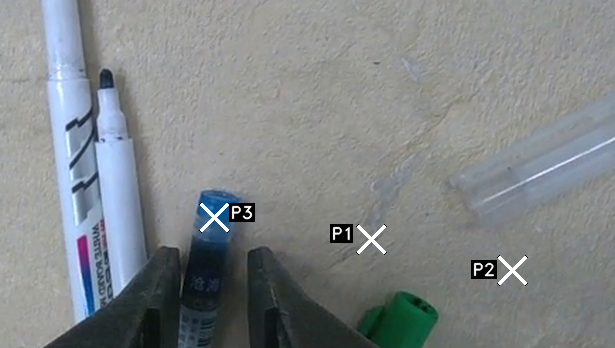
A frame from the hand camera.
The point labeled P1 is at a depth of fifteen centimetres.
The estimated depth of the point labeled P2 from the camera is fifteen centimetres.
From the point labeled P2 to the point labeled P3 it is seven centimetres.
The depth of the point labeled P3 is fourteen centimetres.
